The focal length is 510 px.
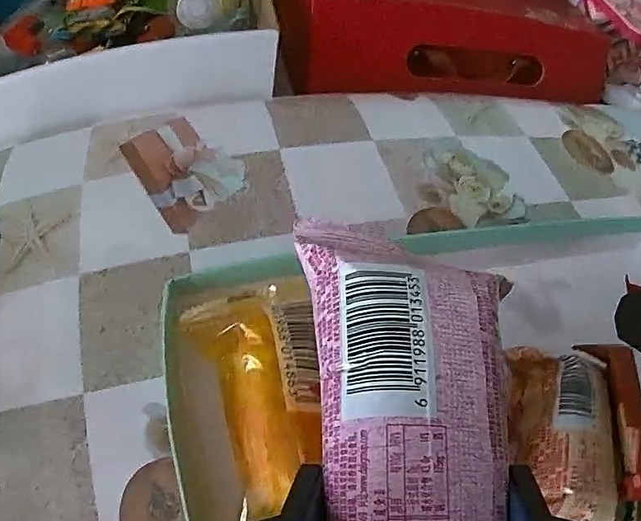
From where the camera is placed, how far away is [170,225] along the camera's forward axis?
0.27 m

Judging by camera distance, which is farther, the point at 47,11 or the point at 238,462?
the point at 47,11

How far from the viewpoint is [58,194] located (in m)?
0.28

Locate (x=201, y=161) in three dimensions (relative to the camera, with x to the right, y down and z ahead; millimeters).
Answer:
(-74, -62, 302)

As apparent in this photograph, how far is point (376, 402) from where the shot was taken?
0.10m

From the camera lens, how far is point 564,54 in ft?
1.52

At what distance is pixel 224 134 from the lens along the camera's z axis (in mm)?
319

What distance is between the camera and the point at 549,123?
37.4 centimetres

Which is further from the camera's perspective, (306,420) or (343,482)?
(306,420)

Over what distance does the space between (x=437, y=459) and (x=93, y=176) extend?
0.27 meters

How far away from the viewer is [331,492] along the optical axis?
9.8 cm

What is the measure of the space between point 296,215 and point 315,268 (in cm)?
16.1

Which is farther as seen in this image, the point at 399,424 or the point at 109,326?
the point at 109,326

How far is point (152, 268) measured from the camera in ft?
0.83

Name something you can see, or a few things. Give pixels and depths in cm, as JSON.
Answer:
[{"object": "mint-rimmed white box", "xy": [578, 232], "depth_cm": 27.1}, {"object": "pink snack pack", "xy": [409, 410], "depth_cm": 10.0}, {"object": "orange pack", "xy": [257, 410], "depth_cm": 16.6}, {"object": "peach pack", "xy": [566, 434], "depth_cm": 16.5}, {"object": "red box", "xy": [430, 22], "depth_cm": 42.0}]

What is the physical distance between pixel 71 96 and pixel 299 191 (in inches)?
7.75

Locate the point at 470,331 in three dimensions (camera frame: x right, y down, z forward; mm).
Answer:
(34, 16, 110)

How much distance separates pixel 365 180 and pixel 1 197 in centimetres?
23.2
